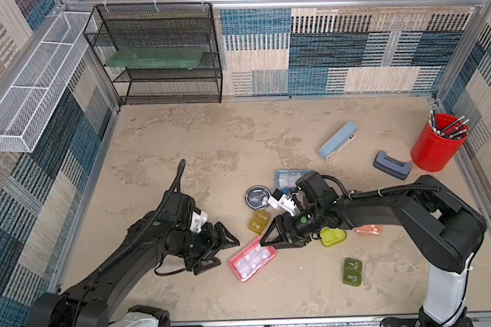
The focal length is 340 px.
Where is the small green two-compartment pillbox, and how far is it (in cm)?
(351, 275), 81.7 cm
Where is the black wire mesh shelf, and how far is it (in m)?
(155, 56), 0.992 m
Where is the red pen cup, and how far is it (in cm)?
(443, 138), 91.6 cm
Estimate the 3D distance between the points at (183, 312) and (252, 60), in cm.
77.0
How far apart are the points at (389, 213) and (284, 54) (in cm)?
72.0
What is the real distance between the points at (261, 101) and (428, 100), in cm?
60.7
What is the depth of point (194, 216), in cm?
83.9
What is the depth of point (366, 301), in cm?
81.1
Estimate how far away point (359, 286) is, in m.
0.817
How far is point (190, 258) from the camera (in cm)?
74.7
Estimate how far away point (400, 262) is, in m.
0.865
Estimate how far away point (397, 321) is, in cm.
75.4
